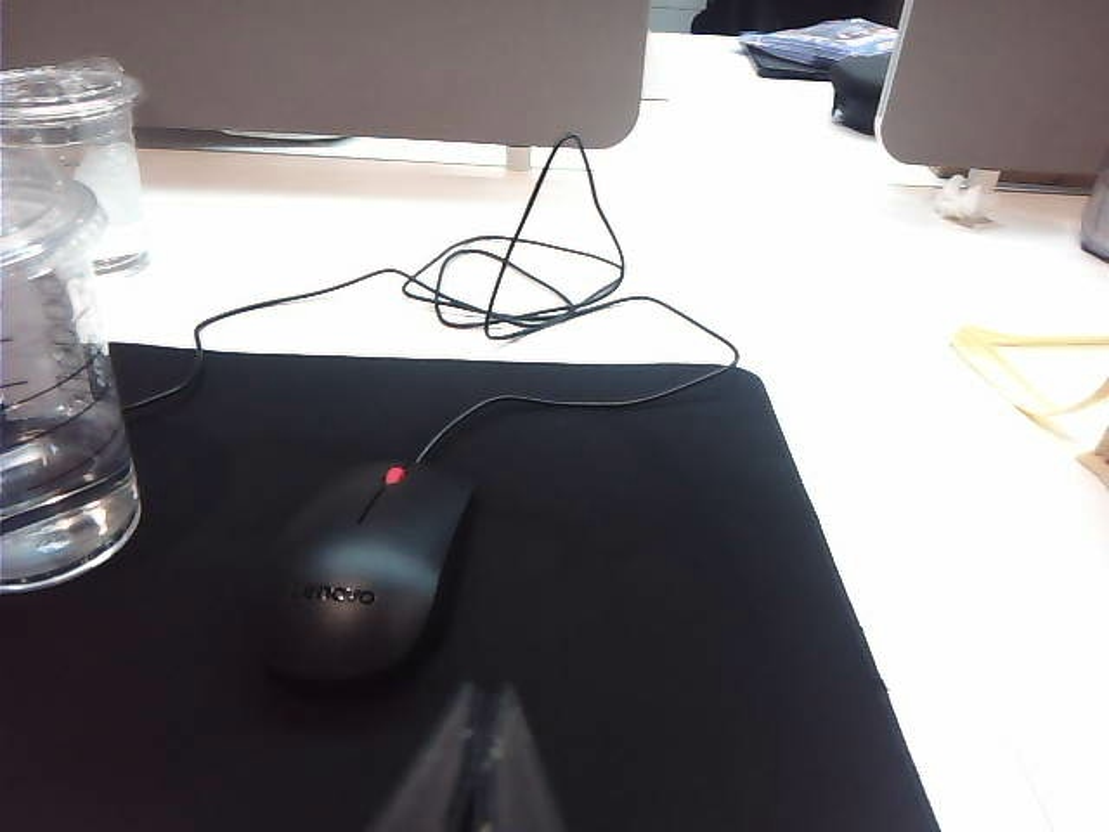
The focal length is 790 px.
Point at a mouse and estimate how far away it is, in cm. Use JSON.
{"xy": [359, 555], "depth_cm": 25.5}
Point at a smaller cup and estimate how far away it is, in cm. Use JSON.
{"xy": [66, 111], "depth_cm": 41.5}
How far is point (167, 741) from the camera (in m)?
0.230
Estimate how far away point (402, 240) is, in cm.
55.2
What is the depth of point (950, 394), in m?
0.413
